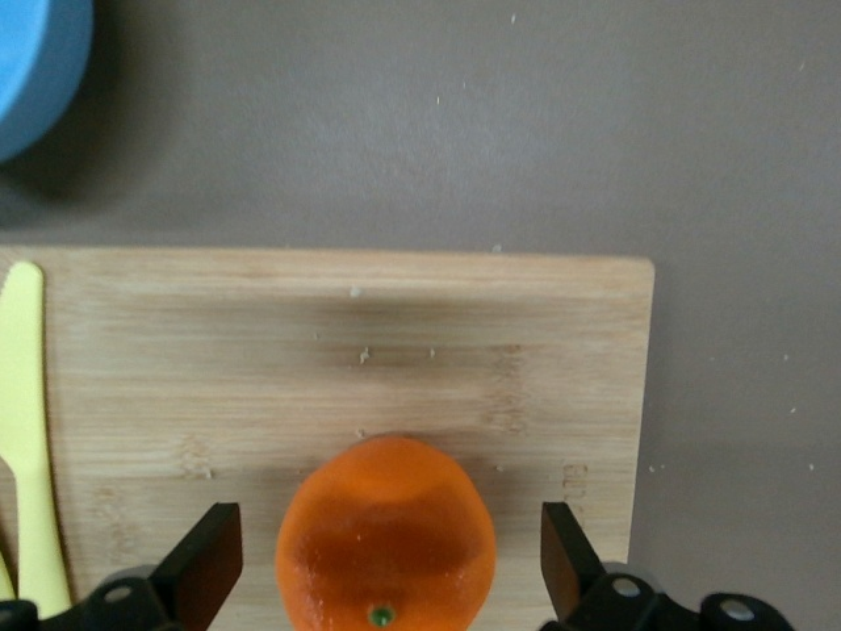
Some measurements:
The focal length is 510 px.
Prompt: Quick one: is the blue bowl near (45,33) leftward of the tool tip? Write 1 for yes and 0 for no.
Response: 1

Prompt: What's the distance from my viewpoint to the orange? No need to be exact. Tell me briefly.
Response: About 149 mm from the camera.

Prompt: Vertical misalignment, gripper frame, to the blue bowl: how much and which way? No need to be exact. Tell me briefly.
Response: Roughly 141 mm up.

